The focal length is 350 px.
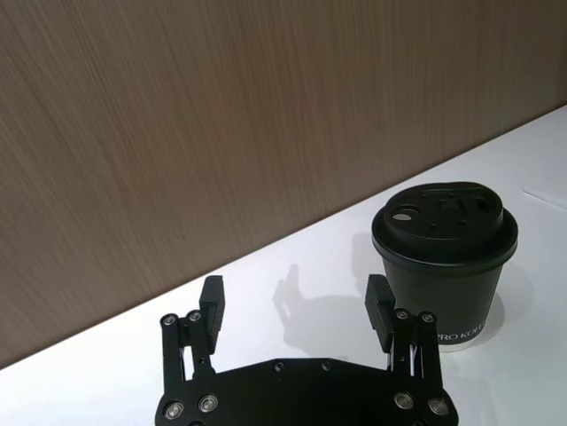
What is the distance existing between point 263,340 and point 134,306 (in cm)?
16.3

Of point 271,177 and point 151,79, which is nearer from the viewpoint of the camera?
point 151,79

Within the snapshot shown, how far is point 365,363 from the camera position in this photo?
0.265 meters

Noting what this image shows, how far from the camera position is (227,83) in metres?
0.332

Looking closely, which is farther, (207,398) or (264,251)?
(264,251)

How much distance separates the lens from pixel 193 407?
0.348 ft

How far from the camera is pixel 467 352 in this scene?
24.8 cm

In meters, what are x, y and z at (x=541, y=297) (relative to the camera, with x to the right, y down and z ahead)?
(0.207, 0.066, 0.276)

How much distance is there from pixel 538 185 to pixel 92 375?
1.687 feet

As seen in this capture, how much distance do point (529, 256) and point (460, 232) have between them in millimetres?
170

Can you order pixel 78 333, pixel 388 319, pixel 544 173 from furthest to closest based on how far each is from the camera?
pixel 544 173 > pixel 78 333 > pixel 388 319

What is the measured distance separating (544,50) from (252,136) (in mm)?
487

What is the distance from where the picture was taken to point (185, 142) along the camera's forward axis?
33.5 centimetres

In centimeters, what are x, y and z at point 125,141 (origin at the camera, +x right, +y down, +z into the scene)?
(-14.1, -6.5, 31.0)

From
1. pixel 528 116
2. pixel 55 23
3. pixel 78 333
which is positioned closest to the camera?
pixel 55 23

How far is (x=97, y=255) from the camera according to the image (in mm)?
338

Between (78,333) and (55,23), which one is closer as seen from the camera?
(55,23)

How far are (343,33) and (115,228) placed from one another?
30.6cm

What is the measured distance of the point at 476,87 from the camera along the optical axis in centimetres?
49.0

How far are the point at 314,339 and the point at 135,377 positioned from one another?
0.154 metres

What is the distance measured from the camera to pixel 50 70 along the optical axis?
266 millimetres

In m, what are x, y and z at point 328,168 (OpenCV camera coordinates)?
(0.055, -0.057, 0.426)

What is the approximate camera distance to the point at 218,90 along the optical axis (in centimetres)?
33.1
